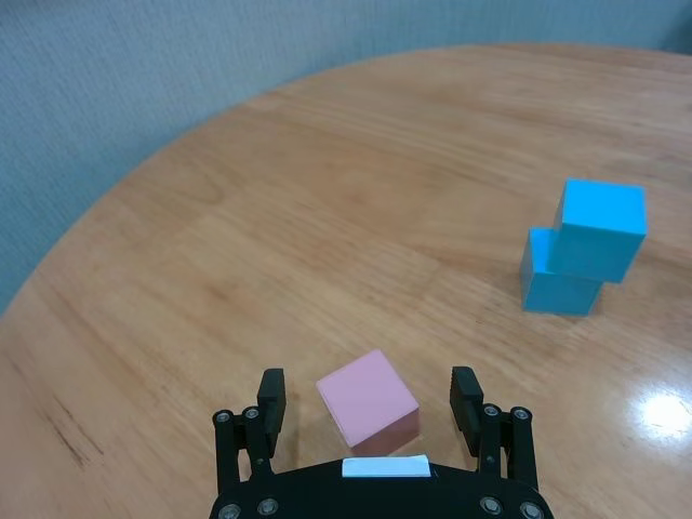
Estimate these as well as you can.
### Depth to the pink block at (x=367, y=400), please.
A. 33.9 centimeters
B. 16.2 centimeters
B. 16.2 centimeters

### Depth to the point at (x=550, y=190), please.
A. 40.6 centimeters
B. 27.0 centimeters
B. 27.0 centimeters

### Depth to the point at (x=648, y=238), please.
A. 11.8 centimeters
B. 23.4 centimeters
B. 23.4 centimeters

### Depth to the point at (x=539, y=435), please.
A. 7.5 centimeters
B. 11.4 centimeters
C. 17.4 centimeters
C. 17.4 centimeters

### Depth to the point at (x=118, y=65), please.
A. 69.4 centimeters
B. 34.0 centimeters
B. 34.0 centimeters

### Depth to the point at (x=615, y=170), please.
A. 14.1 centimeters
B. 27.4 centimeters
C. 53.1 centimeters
B. 27.4 centimeters

